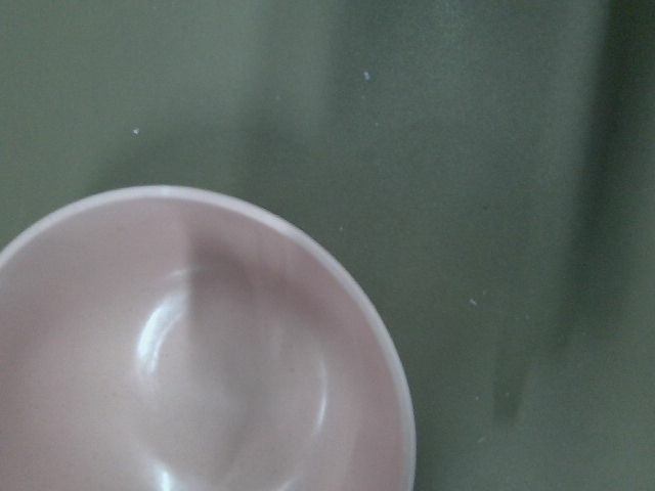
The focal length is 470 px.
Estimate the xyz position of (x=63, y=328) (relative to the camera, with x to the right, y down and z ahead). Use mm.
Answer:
(-87, 28, 154)

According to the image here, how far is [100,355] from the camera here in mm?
165

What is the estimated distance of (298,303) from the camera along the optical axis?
0.17 metres

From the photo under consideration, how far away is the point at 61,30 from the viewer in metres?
0.19

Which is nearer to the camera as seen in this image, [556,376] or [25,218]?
[556,376]

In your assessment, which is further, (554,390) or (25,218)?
(25,218)

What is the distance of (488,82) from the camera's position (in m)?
0.17

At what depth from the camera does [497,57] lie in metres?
0.17

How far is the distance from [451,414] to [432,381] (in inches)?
0.56

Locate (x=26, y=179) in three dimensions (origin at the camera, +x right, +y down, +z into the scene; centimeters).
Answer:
(-12.2, -2.6, 19.1)

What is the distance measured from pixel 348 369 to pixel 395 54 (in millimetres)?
114

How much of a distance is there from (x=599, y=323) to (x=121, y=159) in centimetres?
18.9

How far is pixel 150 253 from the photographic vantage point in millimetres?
157

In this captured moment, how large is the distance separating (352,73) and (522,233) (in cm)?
8.5

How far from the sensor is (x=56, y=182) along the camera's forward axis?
0.19 metres

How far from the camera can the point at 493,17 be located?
0.17m

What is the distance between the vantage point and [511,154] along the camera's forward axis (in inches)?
6.68

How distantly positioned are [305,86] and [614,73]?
0.359 feet

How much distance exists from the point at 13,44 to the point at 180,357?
0.14 metres

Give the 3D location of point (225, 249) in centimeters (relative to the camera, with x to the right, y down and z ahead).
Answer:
(-3.5, 0.2, 16.0)
